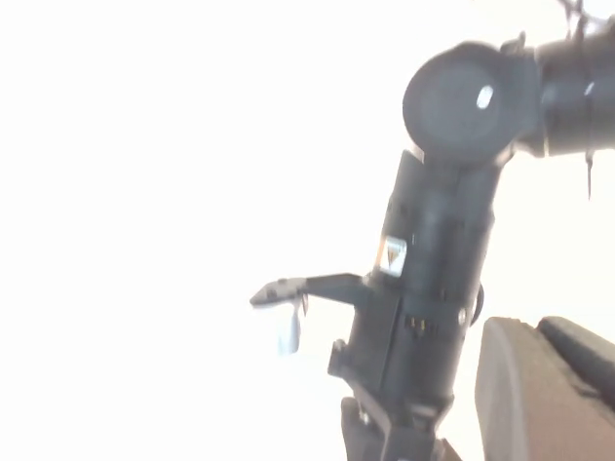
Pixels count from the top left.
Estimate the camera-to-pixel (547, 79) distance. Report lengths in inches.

It's 11.7 inches away.

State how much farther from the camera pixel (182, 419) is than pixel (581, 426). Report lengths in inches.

Estimated 15.0 inches.

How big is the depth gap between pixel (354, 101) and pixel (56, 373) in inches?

Pixel (354, 101) is farther by 7.4 inches.

